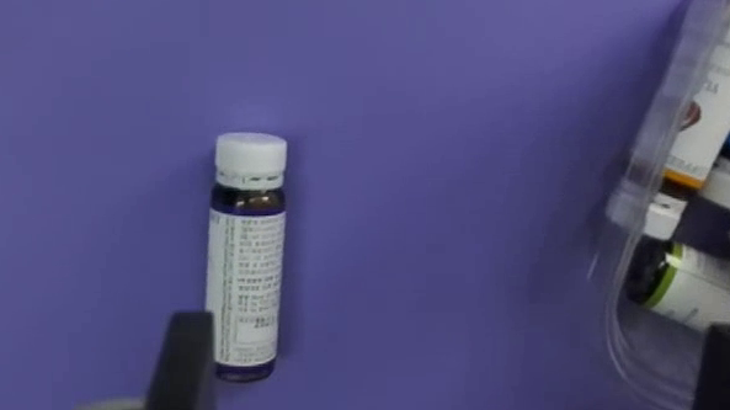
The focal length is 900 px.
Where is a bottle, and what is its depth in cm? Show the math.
Pixel: (252, 153)
Edge pixels: (237, 381), (252, 133)
Span in the image = sqrt((252 - 237)^2 + (381 - 133)^2) = 248 px
True span ≈ 8.1 cm
Depth = focal length * true span / span in the image = 900 * 8.1 / 248 = 29.4 cm
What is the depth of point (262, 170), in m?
0.276
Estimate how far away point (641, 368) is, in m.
0.265
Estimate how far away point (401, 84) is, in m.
0.286
